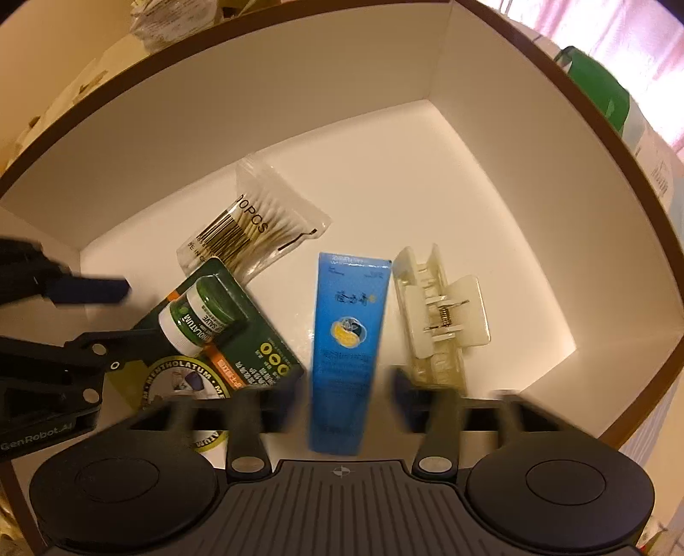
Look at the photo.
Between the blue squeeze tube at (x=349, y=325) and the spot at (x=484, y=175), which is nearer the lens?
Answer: The blue squeeze tube at (x=349, y=325).
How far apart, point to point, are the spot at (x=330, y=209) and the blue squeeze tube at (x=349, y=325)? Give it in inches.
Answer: 3.4 in.
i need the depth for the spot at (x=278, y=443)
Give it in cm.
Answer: 18.0 cm.
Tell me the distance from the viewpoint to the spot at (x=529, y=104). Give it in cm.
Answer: 14.2 cm.
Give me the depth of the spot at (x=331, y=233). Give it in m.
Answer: 0.215 m.
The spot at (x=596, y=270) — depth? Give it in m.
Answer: 0.145 m.
